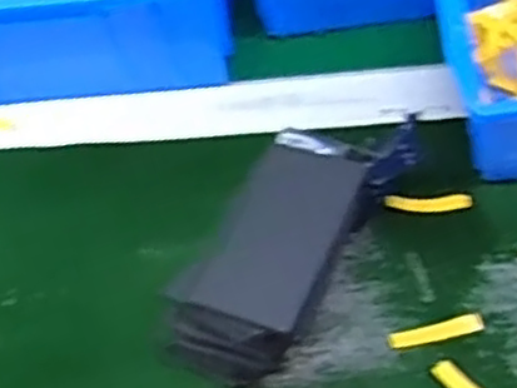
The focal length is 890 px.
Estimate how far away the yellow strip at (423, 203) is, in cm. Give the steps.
Edges: (385, 205), (473, 203)
Real span ≈ 4.3 cm
Apparent span = sqrt((473 - 385)^2 + (205 - 203)^2) = 88 px
Distance = focal length * real span / apparent span = 890 * 4.3 / 88 = 43.5 cm
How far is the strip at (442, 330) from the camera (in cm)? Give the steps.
Edges: (388, 345), (483, 321)
Real span ≈ 4.3 cm
Apparent span = sqrt((483 - 388)^2 + (345 - 321)^2) = 98 px
Distance = focal length * real span / apparent span = 890 * 4.3 / 98 = 39.1 cm
